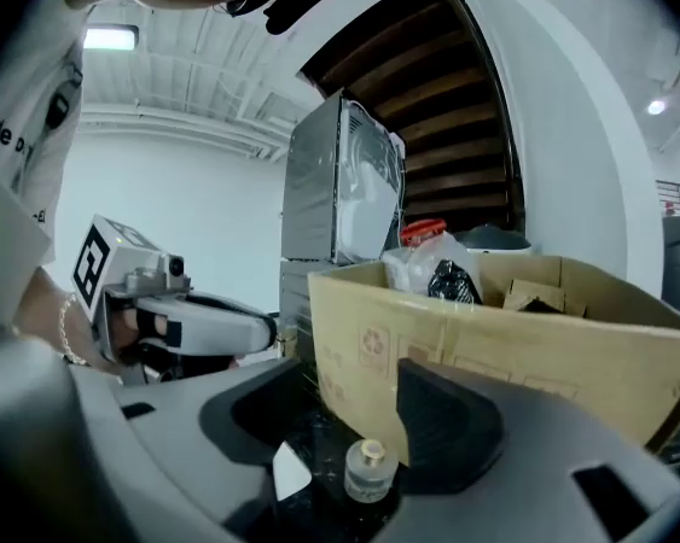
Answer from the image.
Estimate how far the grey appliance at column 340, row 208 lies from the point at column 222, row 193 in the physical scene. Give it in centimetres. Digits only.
208

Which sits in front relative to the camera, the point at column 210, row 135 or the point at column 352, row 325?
point at column 352, row 325

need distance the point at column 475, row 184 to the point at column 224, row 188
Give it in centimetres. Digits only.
278

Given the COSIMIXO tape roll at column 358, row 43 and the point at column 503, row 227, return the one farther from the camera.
can't see any COSIMIXO tape roll

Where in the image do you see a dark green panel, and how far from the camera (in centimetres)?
no dark green panel in view

